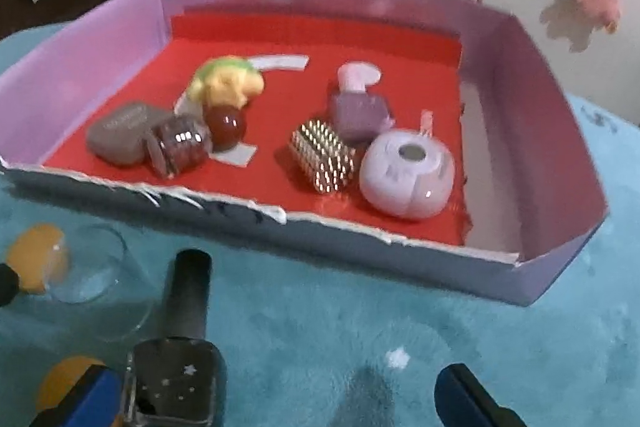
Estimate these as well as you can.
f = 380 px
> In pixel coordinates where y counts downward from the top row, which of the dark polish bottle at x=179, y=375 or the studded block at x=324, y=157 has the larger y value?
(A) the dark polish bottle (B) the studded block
A
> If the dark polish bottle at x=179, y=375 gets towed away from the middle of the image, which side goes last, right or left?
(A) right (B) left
A
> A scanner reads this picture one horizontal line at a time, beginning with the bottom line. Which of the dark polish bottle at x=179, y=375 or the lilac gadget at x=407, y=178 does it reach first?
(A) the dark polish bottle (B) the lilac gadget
A
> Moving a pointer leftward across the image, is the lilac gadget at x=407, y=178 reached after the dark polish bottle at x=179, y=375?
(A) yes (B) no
B
